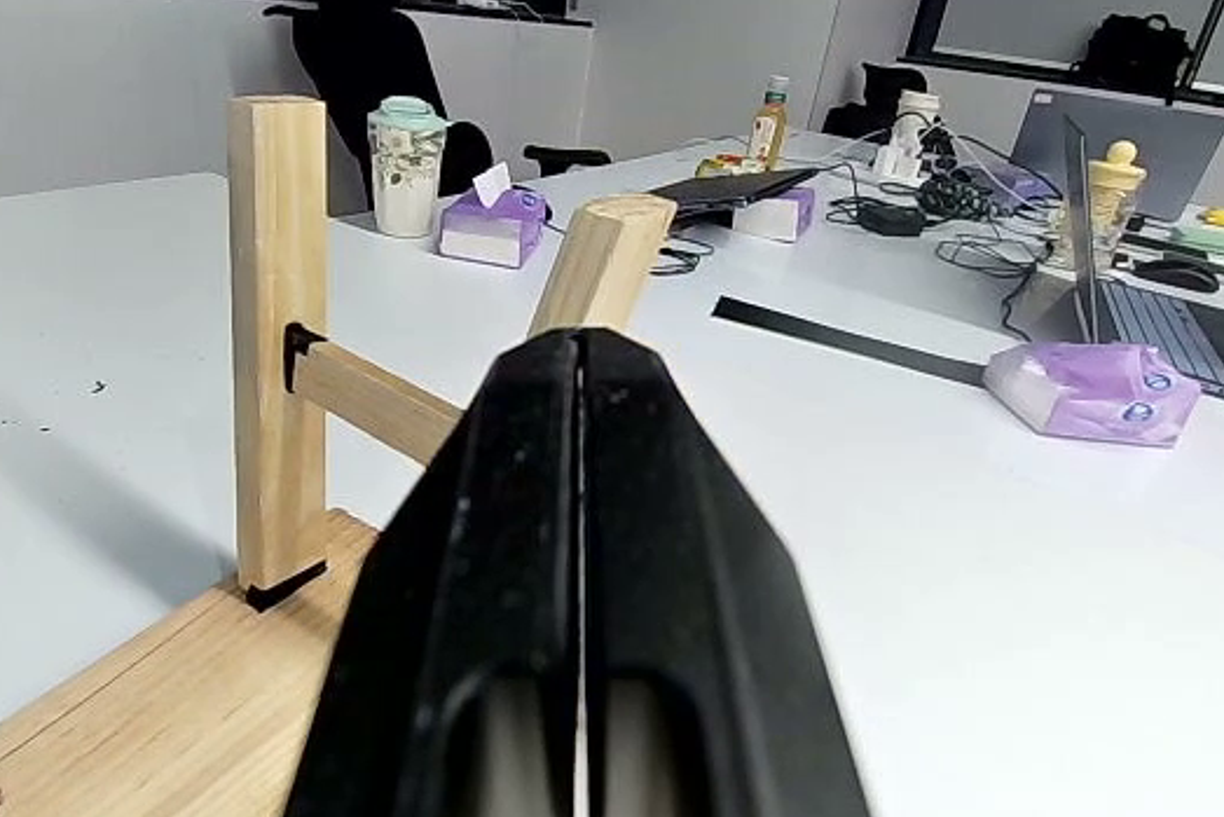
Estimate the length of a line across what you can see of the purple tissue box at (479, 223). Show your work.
Physical size ~ 10.4 cm
Edge pixels: (443, 218), (541, 232)
Apparent size = sqrt((541 - 443)**2 + (232 - 218)**2) = 99 px
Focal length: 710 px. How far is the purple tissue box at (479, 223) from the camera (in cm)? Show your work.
Depth = focal length * physical size / apparent size = 710 * 10.4 / 99 = 74.6 cm
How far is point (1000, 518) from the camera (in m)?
0.459
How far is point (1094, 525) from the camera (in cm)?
46.4
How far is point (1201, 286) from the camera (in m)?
0.953
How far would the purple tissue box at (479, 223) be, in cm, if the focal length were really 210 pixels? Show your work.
Depth = focal length * physical size / apparent size = 210 * 10.4 / 99 = 22.1 cm
